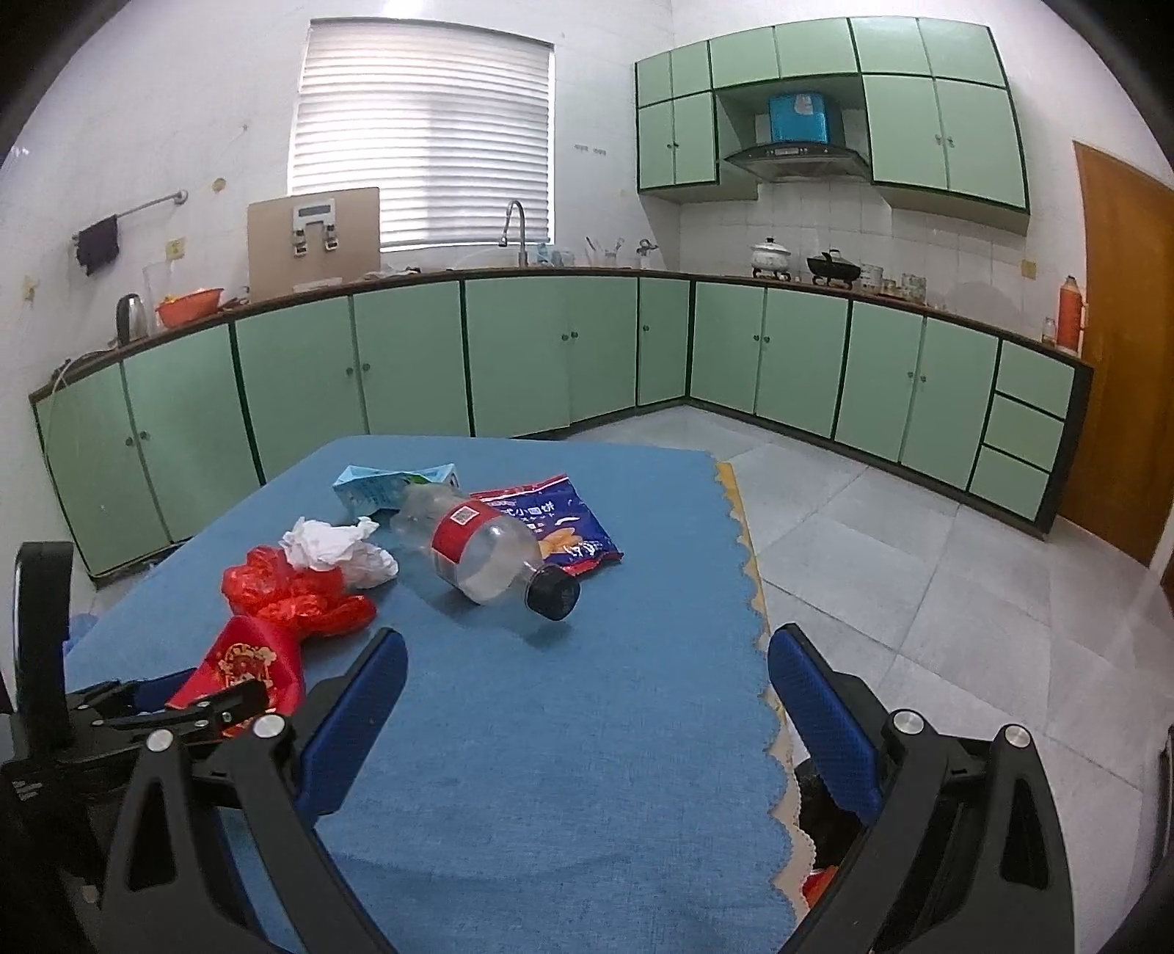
**Question:** If you cut the picture in two and binned the half without the light blue carton at pixel (365, 492), which half, left or right, did you bin?
**Answer:** right

**Question:** If the image were rotated a full 360 degrees, which side would the light blue carton at pixel (365, 492) be on, right or left?
**Answer:** left

